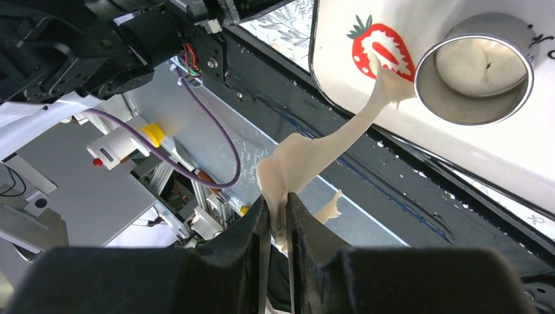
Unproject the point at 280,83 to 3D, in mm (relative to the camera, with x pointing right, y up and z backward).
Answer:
(0, 90, -332)

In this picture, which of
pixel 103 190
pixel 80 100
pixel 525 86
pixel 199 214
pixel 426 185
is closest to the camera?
pixel 525 86

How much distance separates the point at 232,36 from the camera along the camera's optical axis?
0.338m

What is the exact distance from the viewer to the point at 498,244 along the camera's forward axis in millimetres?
276

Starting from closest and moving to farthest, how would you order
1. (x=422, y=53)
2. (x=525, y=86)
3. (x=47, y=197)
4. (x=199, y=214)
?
(x=525, y=86)
(x=422, y=53)
(x=47, y=197)
(x=199, y=214)

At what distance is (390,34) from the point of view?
0.211m

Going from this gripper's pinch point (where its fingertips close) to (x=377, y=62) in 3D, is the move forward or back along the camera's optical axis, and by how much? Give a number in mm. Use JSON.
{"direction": "forward", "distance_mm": 82}

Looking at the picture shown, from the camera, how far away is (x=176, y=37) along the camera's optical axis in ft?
1.235

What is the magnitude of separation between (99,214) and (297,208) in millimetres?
2521

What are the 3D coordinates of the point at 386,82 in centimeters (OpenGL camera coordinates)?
(8.5, 6.2, -22.5)

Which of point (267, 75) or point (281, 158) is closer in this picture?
point (281, 158)

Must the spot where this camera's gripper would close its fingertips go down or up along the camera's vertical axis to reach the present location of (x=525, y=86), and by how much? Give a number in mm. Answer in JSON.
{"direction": "up", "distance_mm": 61}

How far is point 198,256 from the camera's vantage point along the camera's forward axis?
0.039 meters

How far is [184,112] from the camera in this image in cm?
58.6

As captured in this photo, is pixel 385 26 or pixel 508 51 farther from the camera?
pixel 385 26

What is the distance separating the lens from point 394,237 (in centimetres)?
38.2

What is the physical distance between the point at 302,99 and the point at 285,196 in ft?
0.717

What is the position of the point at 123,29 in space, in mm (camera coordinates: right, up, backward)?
(-189, 158, -338)

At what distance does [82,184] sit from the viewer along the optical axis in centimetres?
208.8

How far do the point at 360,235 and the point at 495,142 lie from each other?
26.2 cm

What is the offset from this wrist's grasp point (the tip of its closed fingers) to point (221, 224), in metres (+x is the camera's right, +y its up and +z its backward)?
(-0.199, -0.201, -0.814)

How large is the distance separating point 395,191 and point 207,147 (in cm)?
43.1

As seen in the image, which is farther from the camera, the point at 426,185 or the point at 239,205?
the point at 239,205

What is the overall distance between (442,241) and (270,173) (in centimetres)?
28.4

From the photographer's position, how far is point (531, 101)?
181 millimetres

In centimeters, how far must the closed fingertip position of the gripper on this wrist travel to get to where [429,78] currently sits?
13.5

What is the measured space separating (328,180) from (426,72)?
225mm
